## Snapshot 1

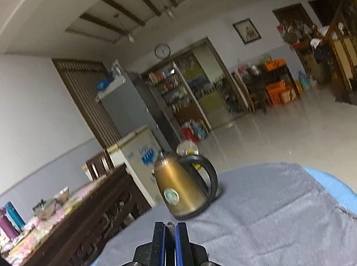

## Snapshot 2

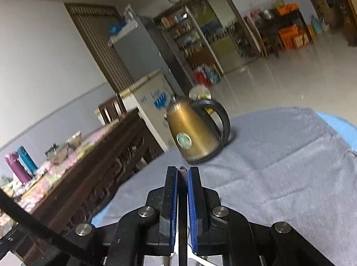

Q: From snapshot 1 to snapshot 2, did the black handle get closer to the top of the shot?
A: yes
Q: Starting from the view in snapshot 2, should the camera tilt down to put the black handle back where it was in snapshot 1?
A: no
